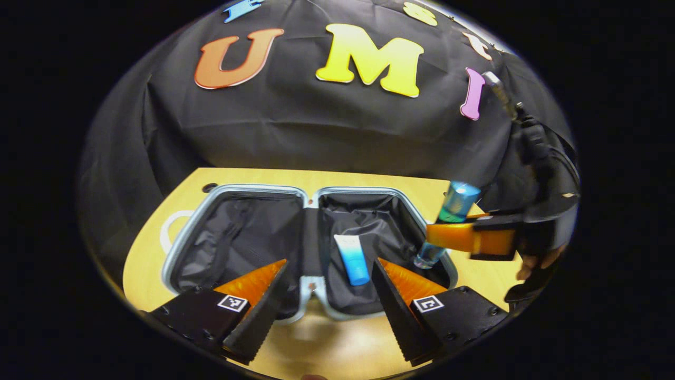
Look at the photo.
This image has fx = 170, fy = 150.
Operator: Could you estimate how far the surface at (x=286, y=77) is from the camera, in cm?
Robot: 36.2 cm, roughly.
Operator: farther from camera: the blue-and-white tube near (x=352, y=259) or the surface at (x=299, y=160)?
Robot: The surface at (x=299, y=160), I'd say.
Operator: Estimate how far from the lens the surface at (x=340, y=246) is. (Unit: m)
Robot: 0.286 m, roughly.
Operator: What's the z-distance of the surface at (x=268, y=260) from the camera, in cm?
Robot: Around 22.6 cm.
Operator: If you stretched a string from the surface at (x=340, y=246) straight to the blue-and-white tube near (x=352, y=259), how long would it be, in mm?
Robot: roughly 39 mm
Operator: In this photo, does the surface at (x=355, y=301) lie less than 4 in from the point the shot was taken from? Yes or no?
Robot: No
